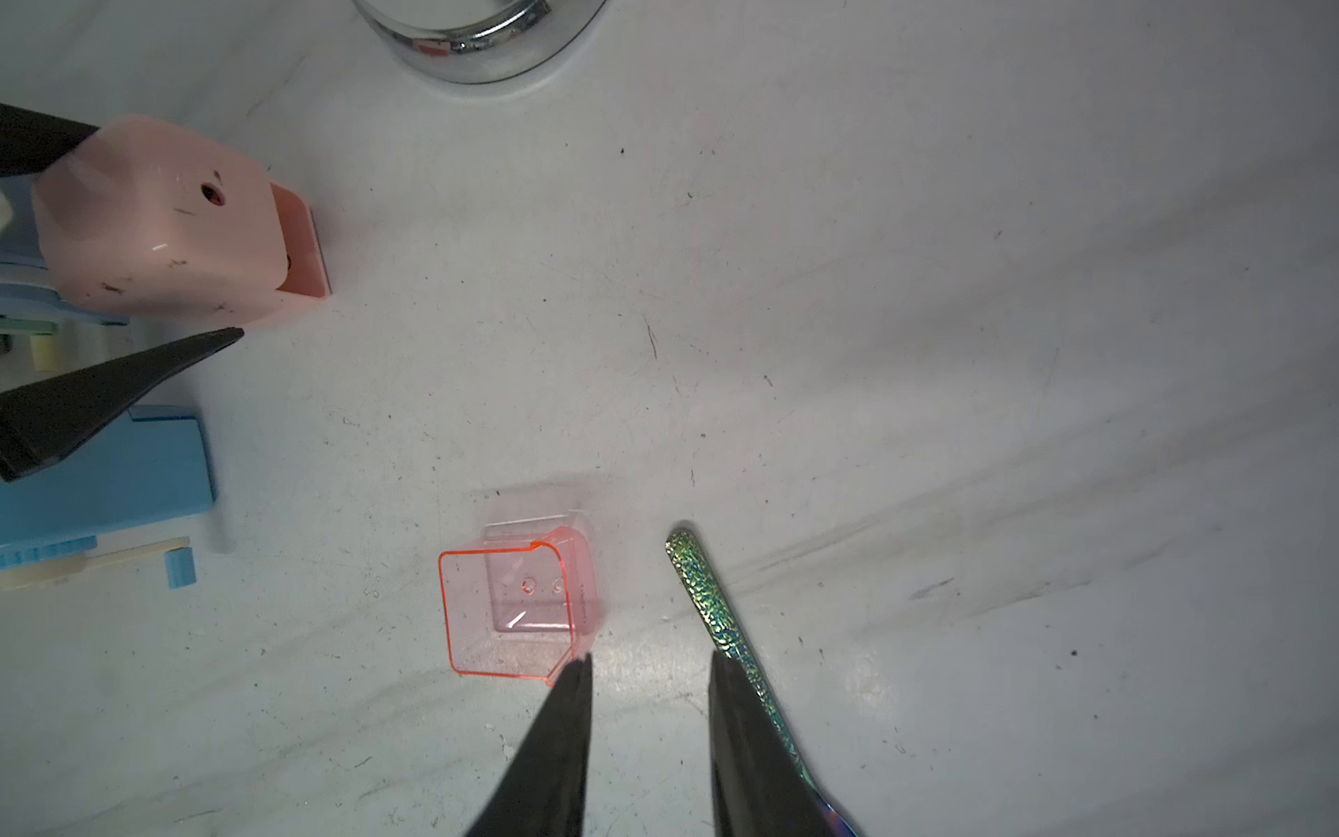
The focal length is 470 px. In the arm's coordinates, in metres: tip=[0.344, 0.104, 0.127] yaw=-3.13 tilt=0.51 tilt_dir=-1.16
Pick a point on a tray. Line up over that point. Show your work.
Tray: pixel (518, 605)
Where the gripper would land: (709, 544)
Offset right in the image: about -0.091 m
Offset up in the image: about -0.034 m
Image right, in the arm's axes = (cos(yaw), sin(yaw)) = (cos(-3.13), sin(-3.13)) = (-1.000, -0.012)
Image up, in the arm's axes = (-sin(yaw), cos(yaw)) = (0.012, -1.000)
Move = offset right * image right + offset up * image up = -0.091 * (-1.000, -0.012) + (-0.034) * (0.012, -1.000) = (0.091, 0.035) m
Goal = tip + move = (0.344, 0.104) + (0.091, 0.035) = (0.435, 0.139) m
Distance to move = sqrt(0.091^2 + 0.035^2) = 0.097 m
Lined up to begin with (within 0.02 m)? 0.097 >= 0.02, so no
